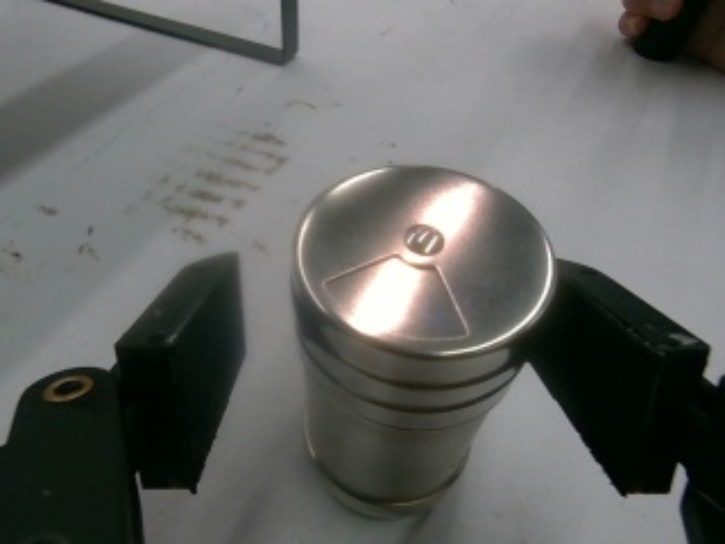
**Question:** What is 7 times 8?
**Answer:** 7 times 8 is 56.

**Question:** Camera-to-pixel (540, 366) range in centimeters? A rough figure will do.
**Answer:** Roughly 10 cm.

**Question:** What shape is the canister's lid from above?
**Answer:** Round

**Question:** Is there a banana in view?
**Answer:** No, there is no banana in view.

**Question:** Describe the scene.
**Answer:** A shiny metal canister stands upright on a white surface between two black gripper jaws. Some brownish marks are on the surface behind it, along with part of a grey frame. Someone's fingers are partly visible in the top right corner, by a dark object.

